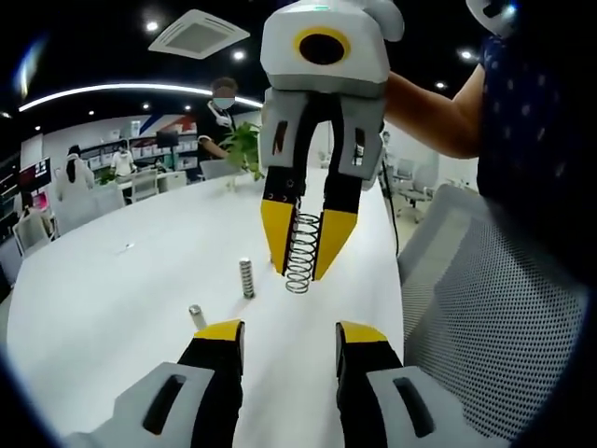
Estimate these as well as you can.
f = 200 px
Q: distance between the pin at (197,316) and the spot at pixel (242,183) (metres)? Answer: 1.02 m
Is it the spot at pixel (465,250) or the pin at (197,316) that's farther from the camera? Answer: The spot at pixel (465,250)
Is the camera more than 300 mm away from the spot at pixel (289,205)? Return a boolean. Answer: False
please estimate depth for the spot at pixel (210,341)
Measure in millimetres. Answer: 73 mm
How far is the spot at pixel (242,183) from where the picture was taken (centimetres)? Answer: 108 cm
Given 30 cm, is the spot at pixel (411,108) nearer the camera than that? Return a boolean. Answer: True
